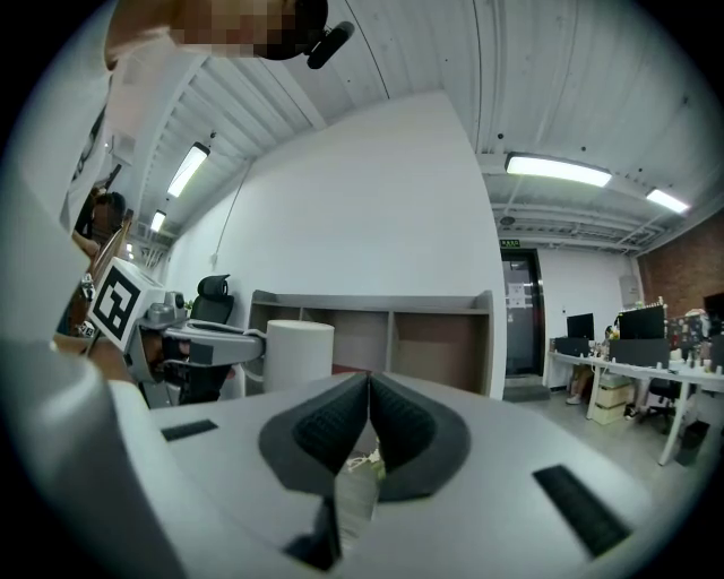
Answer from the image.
the surface at (513, 323) distance to camera ... 256 centimetres
the surface at (355, 329) distance to camera ... 60 centimetres
the surface at (301, 350) distance to camera ... 17 centimetres
the surface at (427, 312) distance to camera ... 41 centimetres
the surface at (403, 257) distance to camera ... 59 centimetres
the surface at (398, 365) distance to camera ... 51 centimetres
camera depth of the surface at (380, 150) ... 77 centimetres
Distance (the surface at (380, 150), the surface at (403, 257)) ... 64 centimetres
